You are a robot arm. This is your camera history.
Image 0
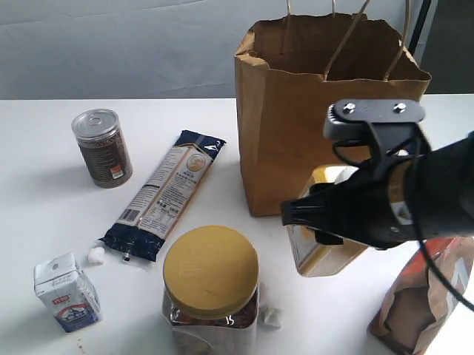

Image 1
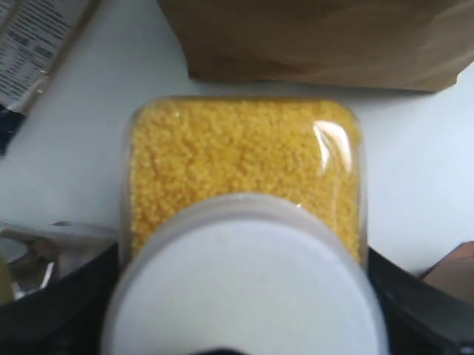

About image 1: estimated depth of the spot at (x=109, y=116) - 31.1 centimeters
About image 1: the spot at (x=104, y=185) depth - 30.0 centimeters
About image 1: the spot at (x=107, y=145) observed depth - 30.7 centimeters
